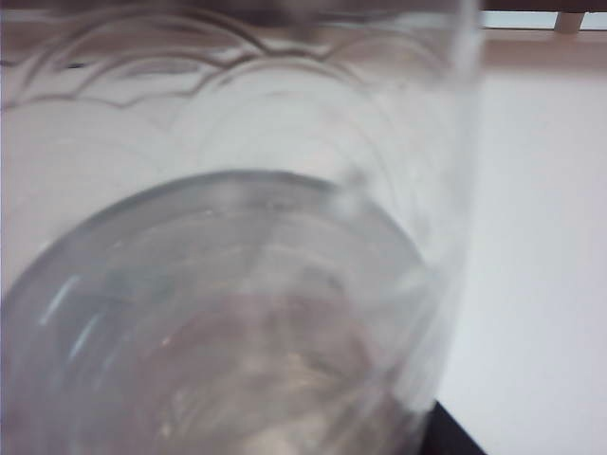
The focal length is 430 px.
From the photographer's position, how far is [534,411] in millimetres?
172

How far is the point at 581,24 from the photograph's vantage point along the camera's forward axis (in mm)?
444

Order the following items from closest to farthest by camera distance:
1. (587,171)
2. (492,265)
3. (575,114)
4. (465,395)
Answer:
(465,395) → (492,265) → (587,171) → (575,114)

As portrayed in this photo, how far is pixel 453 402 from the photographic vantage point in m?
0.178

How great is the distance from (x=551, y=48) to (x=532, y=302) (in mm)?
333

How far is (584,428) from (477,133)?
0.728ft

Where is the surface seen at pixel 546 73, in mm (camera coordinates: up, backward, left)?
(138, -390, -214)

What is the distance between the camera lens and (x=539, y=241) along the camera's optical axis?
0.240 meters

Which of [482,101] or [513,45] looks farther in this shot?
[513,45]

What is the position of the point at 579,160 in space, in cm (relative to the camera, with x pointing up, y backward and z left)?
(4.4, -29.2, -18.2)

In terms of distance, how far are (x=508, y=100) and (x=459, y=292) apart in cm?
21.5

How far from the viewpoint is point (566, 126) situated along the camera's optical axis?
324 mm

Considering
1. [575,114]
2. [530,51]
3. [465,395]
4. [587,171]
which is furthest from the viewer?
[530,51]

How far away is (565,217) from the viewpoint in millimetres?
252

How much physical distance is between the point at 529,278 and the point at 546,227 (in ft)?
0.144

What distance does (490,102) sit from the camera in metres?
0.358

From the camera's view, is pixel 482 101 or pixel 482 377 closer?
pixel 482 377

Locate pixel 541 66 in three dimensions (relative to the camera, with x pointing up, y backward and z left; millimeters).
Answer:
(148, -401, -215)

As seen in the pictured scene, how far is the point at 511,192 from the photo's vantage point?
10.73 inches

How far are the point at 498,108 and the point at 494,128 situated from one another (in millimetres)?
32

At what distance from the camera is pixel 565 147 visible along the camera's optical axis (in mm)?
304

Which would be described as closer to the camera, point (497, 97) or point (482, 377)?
point (482, 377)

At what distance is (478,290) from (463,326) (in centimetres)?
2.5
